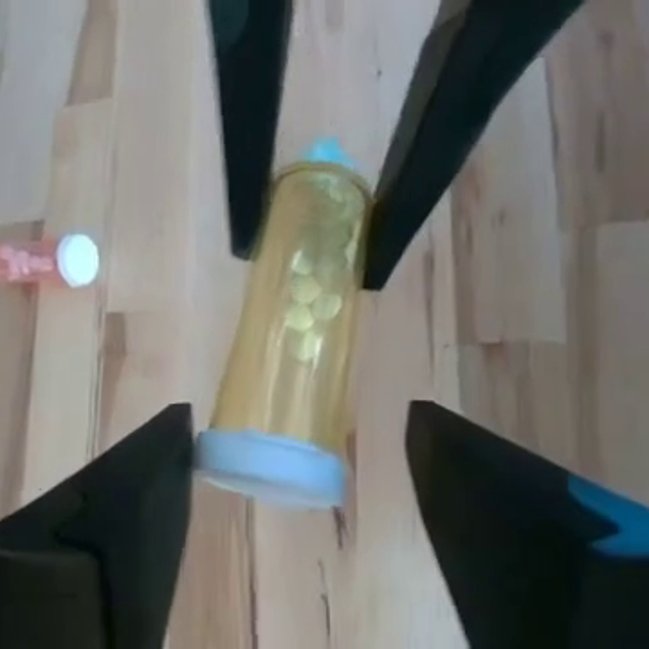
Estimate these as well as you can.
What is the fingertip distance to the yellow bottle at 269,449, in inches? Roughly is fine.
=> 1
